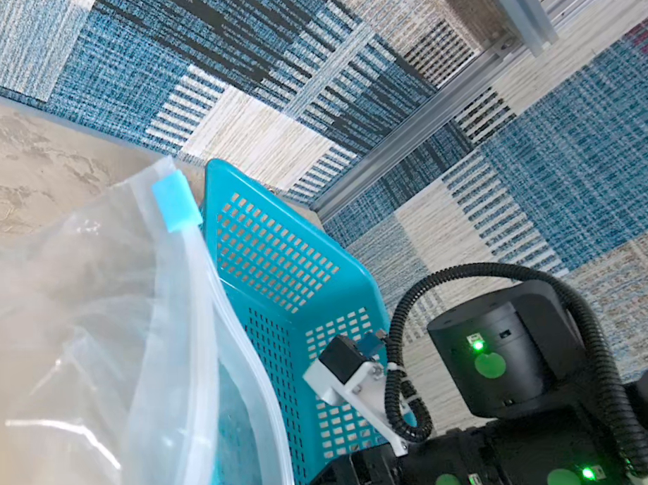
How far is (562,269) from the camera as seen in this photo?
773 mm

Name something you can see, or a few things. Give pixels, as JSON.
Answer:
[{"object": "zipper", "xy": [195, 364]}]

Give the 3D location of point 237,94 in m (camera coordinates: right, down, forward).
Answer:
(-0.121, -0.187, 0.659)

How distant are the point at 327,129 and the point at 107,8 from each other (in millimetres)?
408

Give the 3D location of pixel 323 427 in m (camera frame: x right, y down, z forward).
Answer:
(-0.003, 0.188, 0.525)

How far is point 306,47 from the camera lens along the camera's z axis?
0.663 m

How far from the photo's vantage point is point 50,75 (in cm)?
48.4

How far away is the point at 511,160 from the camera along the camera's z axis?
0.827 m

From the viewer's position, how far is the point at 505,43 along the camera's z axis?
2.722ft

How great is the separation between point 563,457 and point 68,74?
538 mm

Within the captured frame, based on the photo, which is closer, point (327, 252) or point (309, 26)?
point (327, 252)

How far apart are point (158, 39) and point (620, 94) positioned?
0.589 meters

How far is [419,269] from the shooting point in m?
0.875

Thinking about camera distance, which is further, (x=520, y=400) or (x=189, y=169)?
(x=189, y=169)

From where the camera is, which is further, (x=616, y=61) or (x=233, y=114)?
(x=616, y=61)

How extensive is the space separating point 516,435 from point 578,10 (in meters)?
0.657

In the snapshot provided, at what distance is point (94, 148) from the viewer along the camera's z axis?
0.509 meters

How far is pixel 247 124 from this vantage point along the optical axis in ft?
2.336
